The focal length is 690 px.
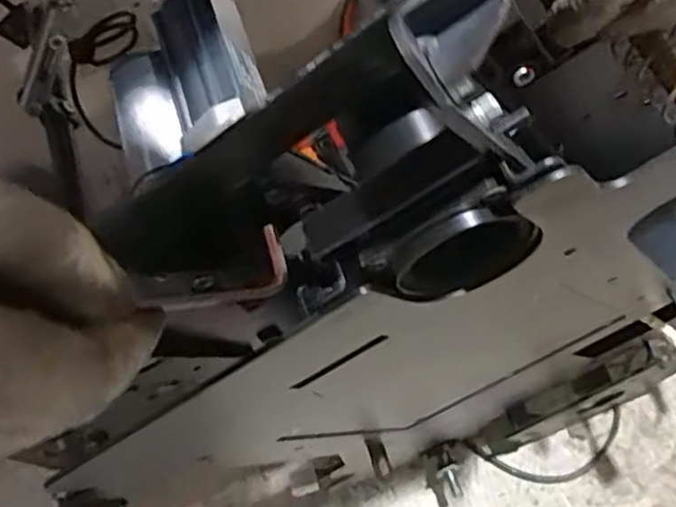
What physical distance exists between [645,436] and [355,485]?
29.1 cm

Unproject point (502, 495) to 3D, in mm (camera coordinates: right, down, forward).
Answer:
(163, 234, 678)

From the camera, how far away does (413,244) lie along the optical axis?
0.23 metres

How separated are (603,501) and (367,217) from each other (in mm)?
574

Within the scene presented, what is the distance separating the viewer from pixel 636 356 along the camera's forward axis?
684 mm

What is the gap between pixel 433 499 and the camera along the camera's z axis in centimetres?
68.2

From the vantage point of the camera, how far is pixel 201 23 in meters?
0.32

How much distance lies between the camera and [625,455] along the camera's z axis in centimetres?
67.3

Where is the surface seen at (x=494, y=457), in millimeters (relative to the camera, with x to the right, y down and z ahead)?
(157, 199, 682)

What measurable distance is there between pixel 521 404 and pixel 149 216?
1.573ft

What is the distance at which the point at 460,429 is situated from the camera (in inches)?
24.88

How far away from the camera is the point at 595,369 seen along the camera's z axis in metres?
0.67

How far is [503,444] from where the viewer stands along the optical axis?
2.235ft

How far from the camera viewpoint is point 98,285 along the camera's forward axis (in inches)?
8.23

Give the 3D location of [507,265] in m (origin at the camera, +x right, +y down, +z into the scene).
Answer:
(0.064, 0.004, 0.252)
